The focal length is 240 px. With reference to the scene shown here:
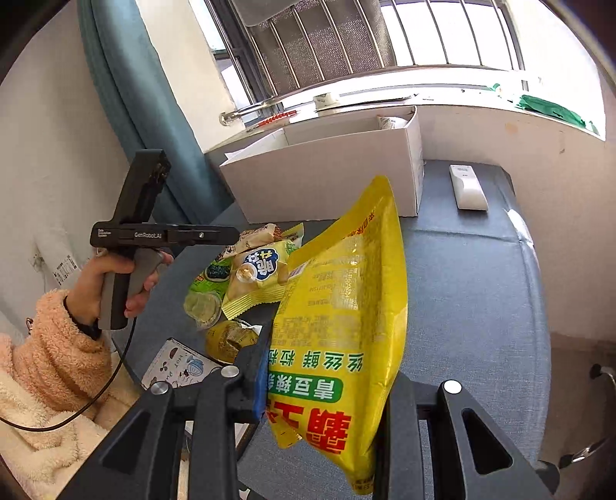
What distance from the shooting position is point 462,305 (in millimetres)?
174

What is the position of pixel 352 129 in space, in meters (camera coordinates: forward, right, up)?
(0.401, 0.095, 0.266)

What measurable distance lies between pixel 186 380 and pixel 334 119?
1.596 ft

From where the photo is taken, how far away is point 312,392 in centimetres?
7.5

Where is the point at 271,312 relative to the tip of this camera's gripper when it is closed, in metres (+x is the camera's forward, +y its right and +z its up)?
(0.108, -0.034, -0.012)

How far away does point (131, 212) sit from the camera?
183 millimetres

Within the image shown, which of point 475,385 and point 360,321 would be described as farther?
point 475,385

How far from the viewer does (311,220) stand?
0.35 meters

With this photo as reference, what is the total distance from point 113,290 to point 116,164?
99.5cm

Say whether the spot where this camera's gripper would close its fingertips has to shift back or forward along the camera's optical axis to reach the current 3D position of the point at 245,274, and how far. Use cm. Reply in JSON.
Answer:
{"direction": "forward", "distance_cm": 9.8}

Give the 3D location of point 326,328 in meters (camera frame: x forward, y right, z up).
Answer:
(0.086, 0.009, -0.023)

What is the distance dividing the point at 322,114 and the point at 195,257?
0.42 meters

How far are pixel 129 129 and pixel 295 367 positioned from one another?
2.920 ft

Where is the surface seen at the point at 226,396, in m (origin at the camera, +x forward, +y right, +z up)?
(0.068, -0.026, -0.044)

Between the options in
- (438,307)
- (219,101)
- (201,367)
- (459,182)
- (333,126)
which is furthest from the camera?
(219,101)

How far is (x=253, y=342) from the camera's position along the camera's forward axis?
203 millimetres

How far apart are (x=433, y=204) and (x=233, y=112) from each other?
0.90 meters

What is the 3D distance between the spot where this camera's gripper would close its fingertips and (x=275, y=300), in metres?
0.10

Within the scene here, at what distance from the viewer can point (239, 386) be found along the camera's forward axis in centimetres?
7.6

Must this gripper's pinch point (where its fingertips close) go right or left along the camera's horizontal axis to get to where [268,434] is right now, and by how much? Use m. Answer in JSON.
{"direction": "left", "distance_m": 0.028}

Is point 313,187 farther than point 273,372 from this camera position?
Yes

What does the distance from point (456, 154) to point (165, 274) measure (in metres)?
0.62

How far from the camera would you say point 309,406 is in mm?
73

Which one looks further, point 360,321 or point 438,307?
point 438,307

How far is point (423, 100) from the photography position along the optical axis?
0.38 metres

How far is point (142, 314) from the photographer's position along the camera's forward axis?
1.070ft

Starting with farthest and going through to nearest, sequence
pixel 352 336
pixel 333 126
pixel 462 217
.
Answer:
1. pixel 333 126
2. pixel 462 217
3. pixel 352 336
